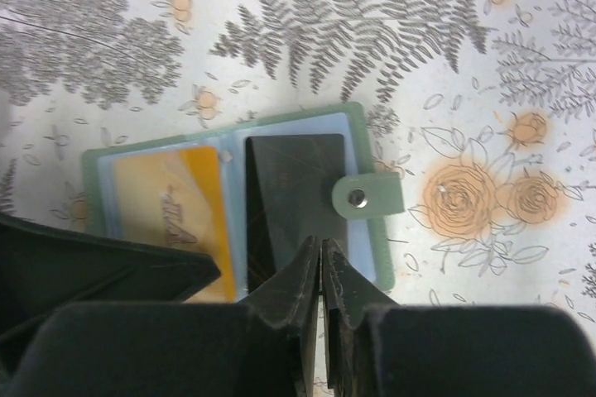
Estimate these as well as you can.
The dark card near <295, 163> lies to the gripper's left.
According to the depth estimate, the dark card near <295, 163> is 19.1 centimeters from the camera.
